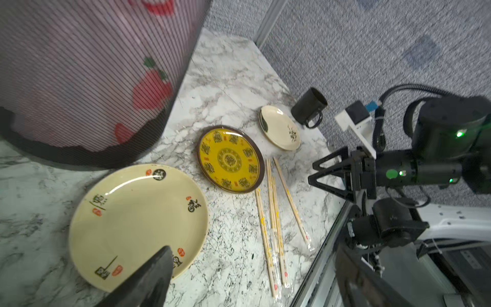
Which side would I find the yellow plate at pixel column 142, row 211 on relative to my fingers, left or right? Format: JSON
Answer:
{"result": "left"}
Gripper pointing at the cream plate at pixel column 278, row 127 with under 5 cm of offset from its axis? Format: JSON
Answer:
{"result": false}
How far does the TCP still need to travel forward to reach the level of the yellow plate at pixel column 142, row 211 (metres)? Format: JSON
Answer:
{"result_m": 0.109}
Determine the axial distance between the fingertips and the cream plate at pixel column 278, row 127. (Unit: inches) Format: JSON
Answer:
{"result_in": 16.9}
